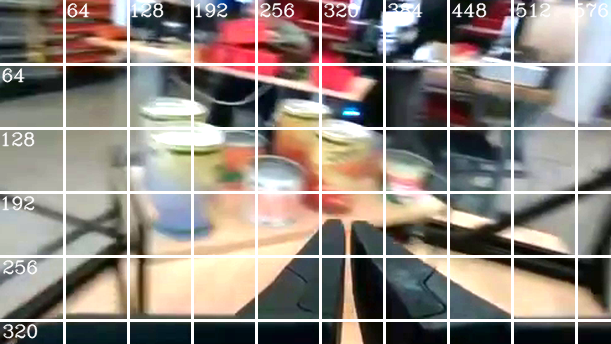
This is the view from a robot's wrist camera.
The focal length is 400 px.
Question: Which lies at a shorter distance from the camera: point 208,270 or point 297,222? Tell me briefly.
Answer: Point 297,222 is the nearer one.

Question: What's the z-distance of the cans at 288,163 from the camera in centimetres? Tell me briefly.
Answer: The depth is 46.7cm.

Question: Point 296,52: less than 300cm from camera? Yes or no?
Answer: yes

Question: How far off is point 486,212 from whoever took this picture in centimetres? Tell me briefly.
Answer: Depth: 238.6cm.

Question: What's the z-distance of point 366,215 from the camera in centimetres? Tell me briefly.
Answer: The depth is 50.2cm.

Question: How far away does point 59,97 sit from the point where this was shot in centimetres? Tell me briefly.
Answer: Roughly 386.8cm.

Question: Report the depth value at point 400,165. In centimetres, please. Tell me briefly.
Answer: Estimated at 57.5cm.

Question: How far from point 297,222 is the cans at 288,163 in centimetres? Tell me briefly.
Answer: About 6.8cm, straight-line.

